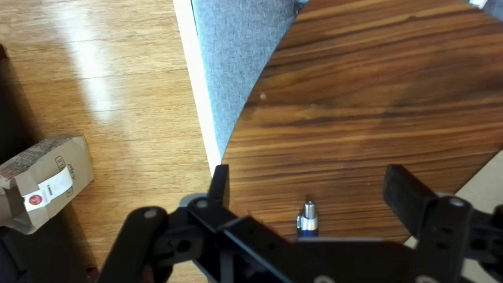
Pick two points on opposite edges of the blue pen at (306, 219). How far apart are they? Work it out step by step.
Real size ~ 1.6 cm
Edge pixels: (296, 219), (317, 219)
Apparent size = 317 - 296 = 21 px
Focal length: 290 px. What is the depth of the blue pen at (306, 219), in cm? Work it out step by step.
Distance = focal length * real size / apparent size = 290 * 1.6 / 21 = 22.1 cm
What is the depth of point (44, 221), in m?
1.023
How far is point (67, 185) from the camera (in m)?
1.111
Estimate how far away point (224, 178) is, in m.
0.139
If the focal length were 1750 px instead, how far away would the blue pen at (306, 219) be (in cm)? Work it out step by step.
Distance = focal length * real size / apparent size = 1750 * 1.6 / 21 = 133.3 cm
